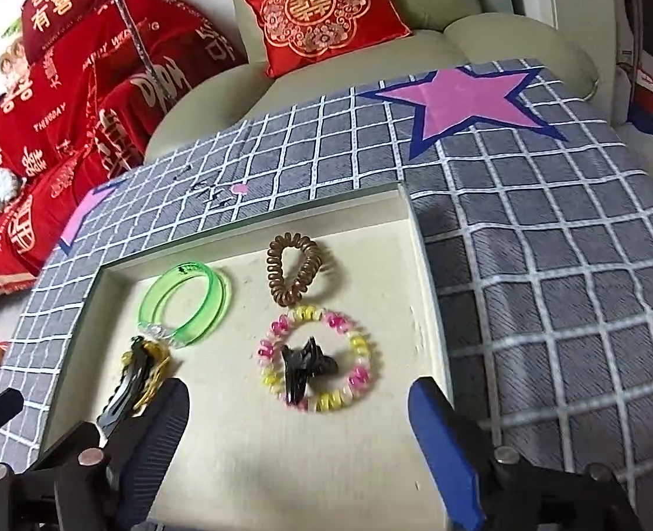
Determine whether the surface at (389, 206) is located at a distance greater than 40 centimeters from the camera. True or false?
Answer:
false
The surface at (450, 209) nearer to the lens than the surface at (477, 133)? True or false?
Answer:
true
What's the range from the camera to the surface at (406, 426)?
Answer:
That's 17.1 centimeters.
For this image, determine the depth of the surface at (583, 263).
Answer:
I'd say 19.4 centimeters.
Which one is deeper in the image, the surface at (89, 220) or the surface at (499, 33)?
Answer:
The surface at (499, 33) is further.
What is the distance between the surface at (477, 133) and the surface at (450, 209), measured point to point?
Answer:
Around 11.0 centimeters.
